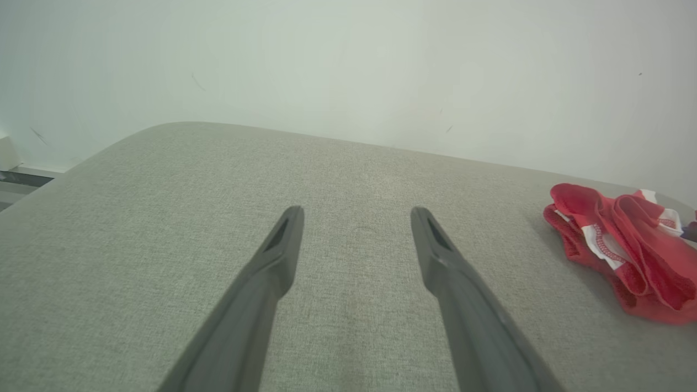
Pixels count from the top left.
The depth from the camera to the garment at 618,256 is 0.218 metres.
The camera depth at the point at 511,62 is 0.557 metres.
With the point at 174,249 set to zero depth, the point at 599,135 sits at 0.421 metres.
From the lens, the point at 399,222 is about 0.272 metres away.
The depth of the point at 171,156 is 0.338 metres.
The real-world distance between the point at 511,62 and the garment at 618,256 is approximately 0.489 metres.
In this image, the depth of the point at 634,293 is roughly 0.200 metres.
